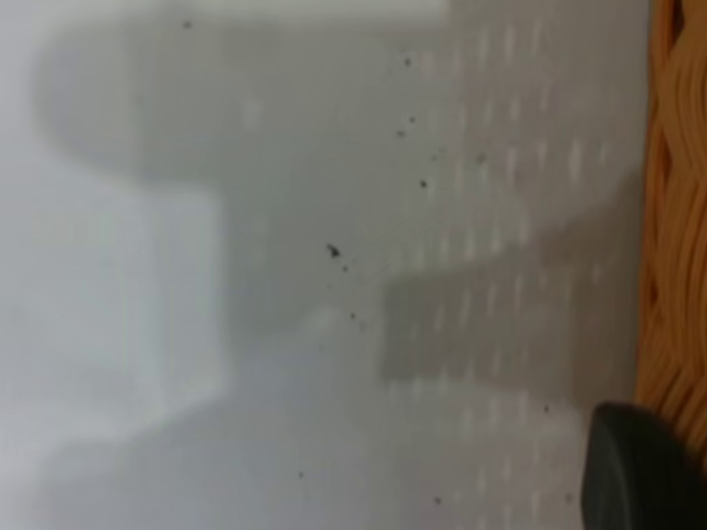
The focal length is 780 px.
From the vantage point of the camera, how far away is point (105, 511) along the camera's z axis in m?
0.16

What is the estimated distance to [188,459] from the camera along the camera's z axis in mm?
158

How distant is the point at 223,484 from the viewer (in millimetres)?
162

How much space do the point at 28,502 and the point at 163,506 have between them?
0.03 meters

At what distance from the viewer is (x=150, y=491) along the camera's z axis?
158 millimetres

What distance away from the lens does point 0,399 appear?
156 millimetres

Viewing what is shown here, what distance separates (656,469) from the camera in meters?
0.10

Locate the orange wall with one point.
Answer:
(705, 224)

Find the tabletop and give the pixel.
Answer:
(207, 289)

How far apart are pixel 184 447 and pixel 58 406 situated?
2.6 cm

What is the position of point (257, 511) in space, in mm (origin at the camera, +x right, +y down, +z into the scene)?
(-20, 52, 164)

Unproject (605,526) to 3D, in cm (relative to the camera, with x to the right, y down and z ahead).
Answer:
(3.6, 3.8, 11.2)

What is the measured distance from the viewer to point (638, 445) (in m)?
0.11

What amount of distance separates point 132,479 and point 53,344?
3.1cm

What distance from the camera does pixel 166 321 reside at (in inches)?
6.07
